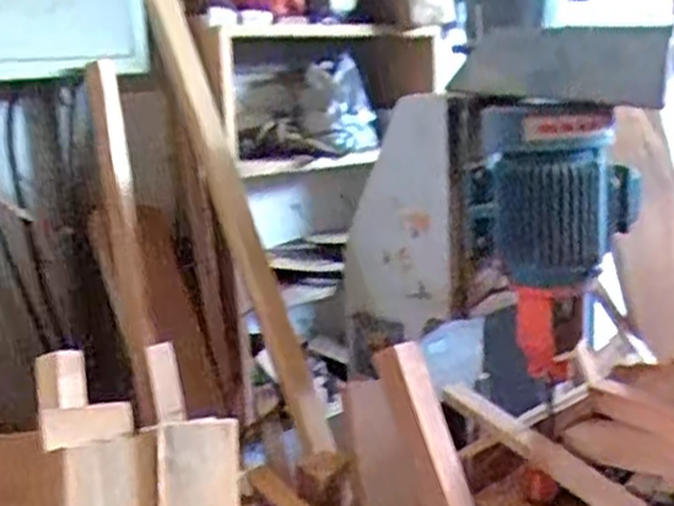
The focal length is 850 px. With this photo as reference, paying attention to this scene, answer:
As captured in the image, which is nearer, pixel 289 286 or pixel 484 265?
pixel 484 265

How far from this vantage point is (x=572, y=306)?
49.61 inches

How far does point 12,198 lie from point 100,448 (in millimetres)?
681

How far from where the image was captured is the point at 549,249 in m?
1.206

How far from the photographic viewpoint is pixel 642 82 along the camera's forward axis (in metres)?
1.046

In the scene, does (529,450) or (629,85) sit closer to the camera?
(629,85)

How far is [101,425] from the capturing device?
951 mm

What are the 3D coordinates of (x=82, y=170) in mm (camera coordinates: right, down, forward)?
(-466, -152, 1564)

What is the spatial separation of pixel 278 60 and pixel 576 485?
3.895 ft

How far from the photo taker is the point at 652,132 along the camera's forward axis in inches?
90.23

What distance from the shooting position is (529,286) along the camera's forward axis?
122.1 cm

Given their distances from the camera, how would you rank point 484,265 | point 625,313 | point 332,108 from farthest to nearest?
point 625,313, point 332,108, point 484,265

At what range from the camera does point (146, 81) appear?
170.3 centimetres

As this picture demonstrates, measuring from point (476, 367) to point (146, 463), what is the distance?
27.53 inches

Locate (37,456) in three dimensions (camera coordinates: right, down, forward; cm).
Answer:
(-32.6, 22.1, 93.1)

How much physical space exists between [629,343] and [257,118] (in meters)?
1.150

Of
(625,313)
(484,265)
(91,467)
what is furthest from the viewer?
(625,313)

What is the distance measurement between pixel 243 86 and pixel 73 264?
0.493 meters

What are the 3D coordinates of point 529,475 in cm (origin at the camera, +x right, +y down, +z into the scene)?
(28.8, 33.3, 125.9)

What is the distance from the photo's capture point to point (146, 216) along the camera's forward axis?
1.534 m

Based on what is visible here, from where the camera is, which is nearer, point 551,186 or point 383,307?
point 551,186

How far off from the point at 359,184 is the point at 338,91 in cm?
24.9

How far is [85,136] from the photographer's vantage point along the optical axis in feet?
4.898
